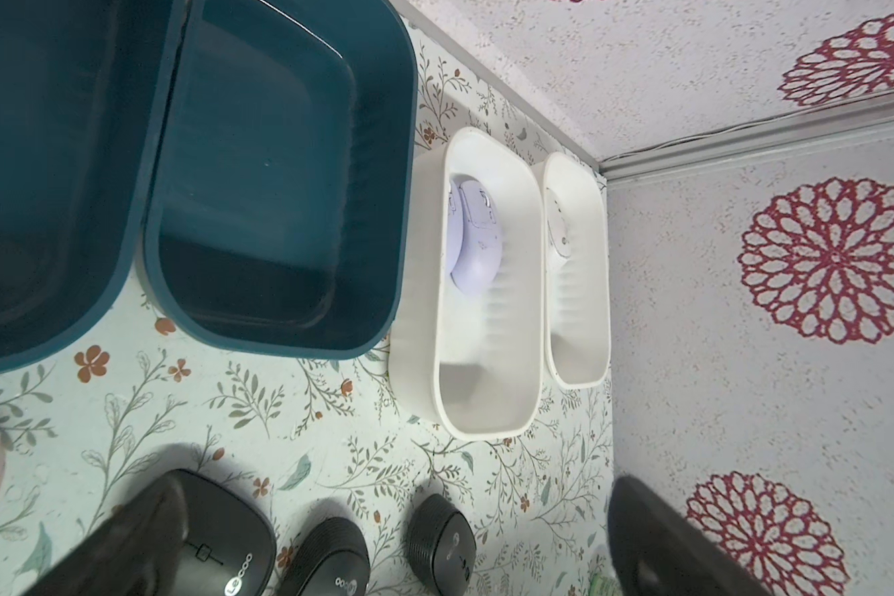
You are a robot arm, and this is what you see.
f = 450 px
Q: In the gripper's frame, what is the left/right and up/down move toward the black mice at pixel <229, 552>? Reply in plain English.
A: Adjust 3.3cm to the left and 0.1cm down.
Q: How far forward, along the gripper's axis, is the black mouse at pixel <323, 588> from the tips of the jaws? Reply in plain English.
A: 10.3cm along the approach axis.
Q: How far vertically does the black mouse at pixel <323, 588> sit from the gripper's forward line, in the gripper's own frame? Reply in plain English.
A: Target offset 22.8cm down.
Q: Compute the lateral displacement of the black mouse at pixel <323, 588> from the center of the fingertips. Reply in plain English.
A: 5.0cm to the left, roughly.
